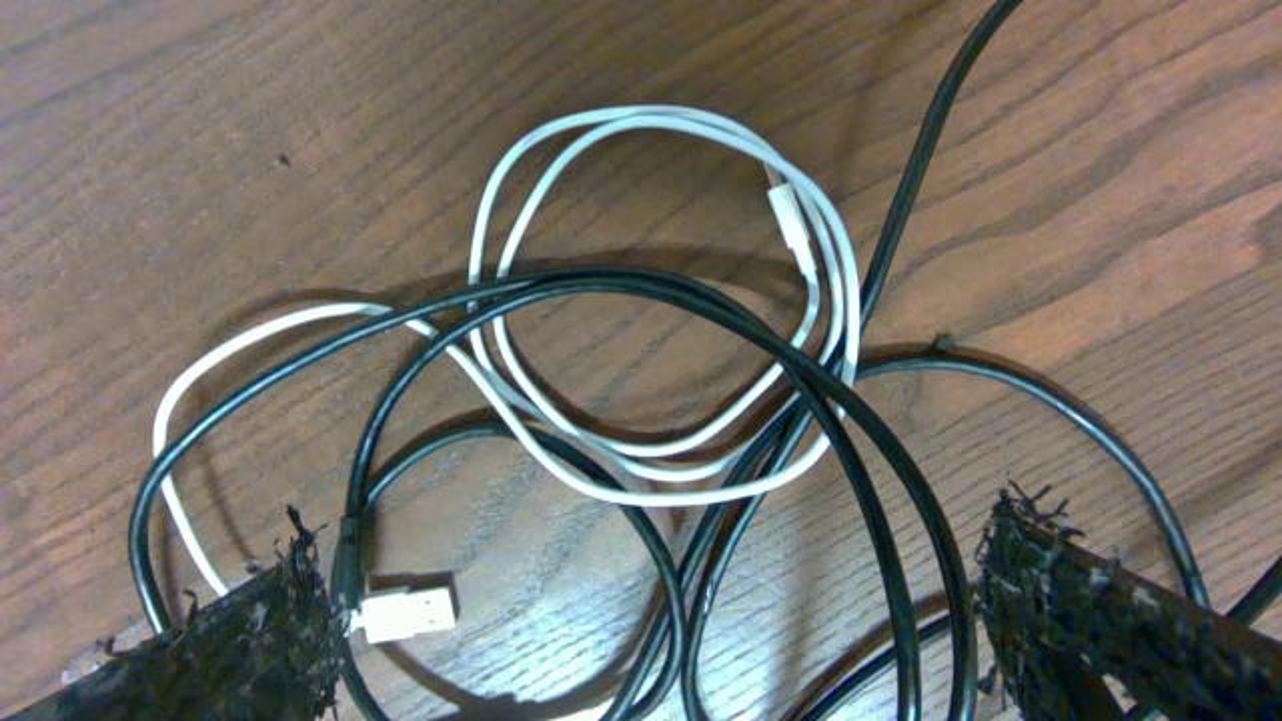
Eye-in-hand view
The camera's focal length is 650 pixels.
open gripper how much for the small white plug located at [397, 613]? The real width of the small white plug located at [397, 613] is roughly 1.5 cm.
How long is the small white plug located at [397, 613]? The estimate for the length of the small white plug located at [397, 613] is 3.1 cm.
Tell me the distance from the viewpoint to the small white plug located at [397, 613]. The image puts the small white plug located at [397, 613] at a depth of 19.2 cm.
